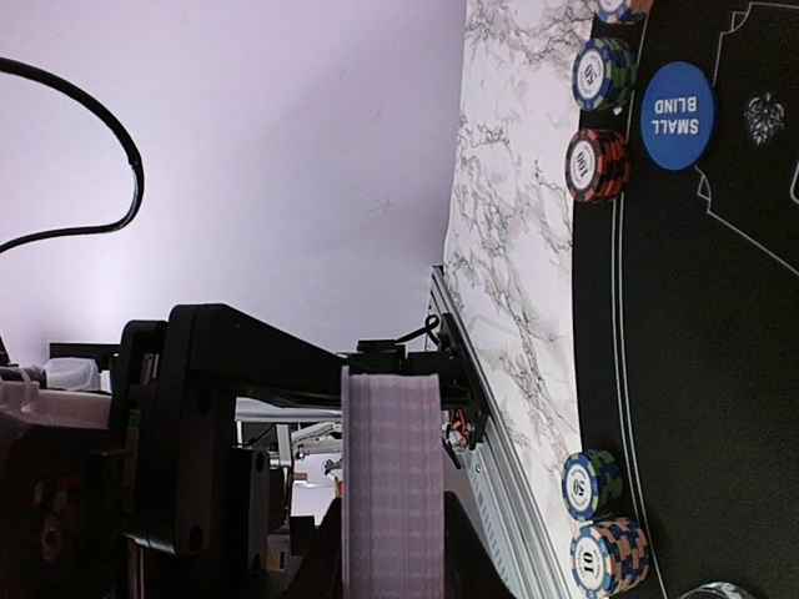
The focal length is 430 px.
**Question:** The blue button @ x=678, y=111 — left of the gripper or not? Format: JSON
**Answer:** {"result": false}

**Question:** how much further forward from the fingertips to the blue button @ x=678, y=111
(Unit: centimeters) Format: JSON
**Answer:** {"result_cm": 10.0}

